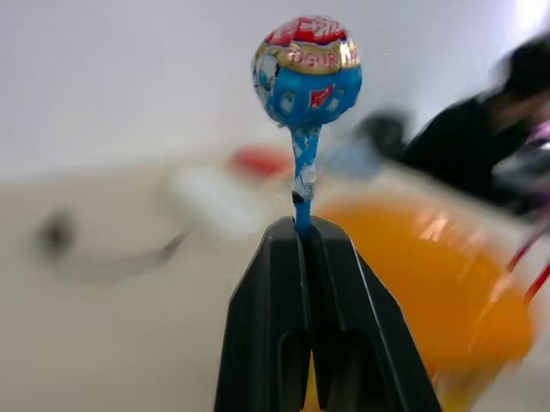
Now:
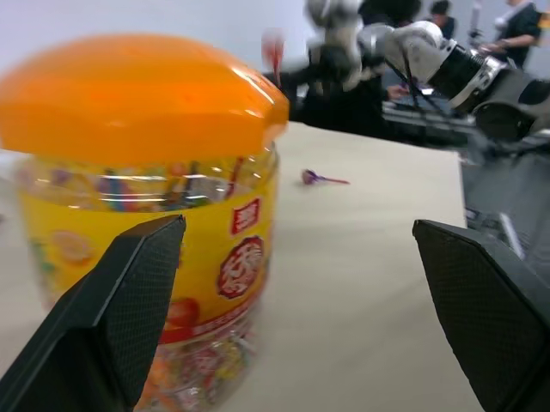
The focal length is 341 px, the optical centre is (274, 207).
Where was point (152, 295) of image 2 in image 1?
on the gripper
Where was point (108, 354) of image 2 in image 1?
on the gripper
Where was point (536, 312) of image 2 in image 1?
on the gripper
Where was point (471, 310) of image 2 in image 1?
on the gripper
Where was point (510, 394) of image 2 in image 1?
on the gripper
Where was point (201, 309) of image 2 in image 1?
out of view
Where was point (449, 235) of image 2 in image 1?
on the gripper
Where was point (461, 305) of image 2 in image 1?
on the gripper
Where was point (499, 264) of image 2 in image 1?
on the gripper
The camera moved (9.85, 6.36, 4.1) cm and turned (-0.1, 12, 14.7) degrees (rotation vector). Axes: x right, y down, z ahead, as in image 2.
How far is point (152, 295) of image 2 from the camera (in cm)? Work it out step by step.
In image 1: it moves with the camera, so can't triangulate
Estimated depth ≈ 7.5 cm
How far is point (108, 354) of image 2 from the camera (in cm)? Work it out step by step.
In image 1: it moves with the camera, so can't triangulate
Estimated depth ≈ 5.8 cm
